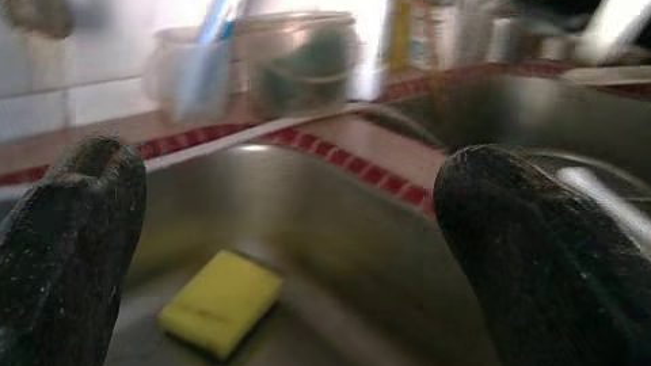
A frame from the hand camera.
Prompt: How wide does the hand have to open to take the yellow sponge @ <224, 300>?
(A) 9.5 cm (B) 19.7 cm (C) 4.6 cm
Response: A

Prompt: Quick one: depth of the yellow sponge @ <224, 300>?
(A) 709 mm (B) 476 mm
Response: B

